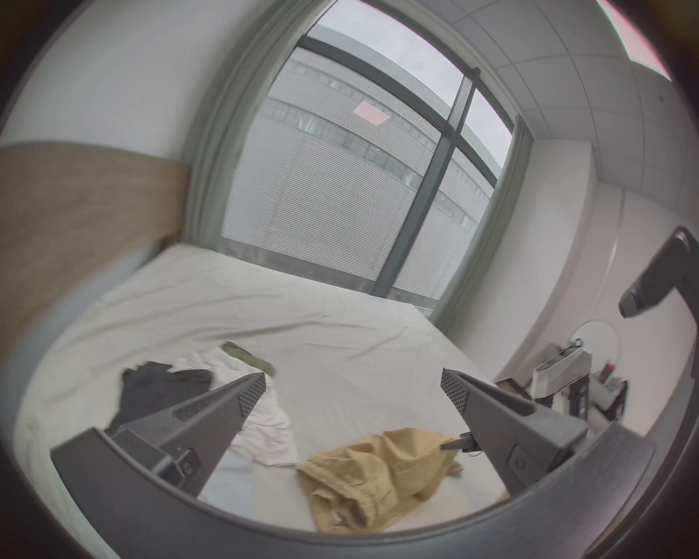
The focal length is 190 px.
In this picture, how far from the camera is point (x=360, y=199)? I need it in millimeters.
1360 mm
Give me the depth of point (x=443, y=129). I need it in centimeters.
128.1 cm
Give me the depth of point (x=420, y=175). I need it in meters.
1.441 m
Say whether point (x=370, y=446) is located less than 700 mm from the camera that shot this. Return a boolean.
true
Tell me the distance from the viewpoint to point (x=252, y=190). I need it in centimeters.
109.1 cm
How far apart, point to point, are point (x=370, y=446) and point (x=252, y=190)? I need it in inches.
55.3 in
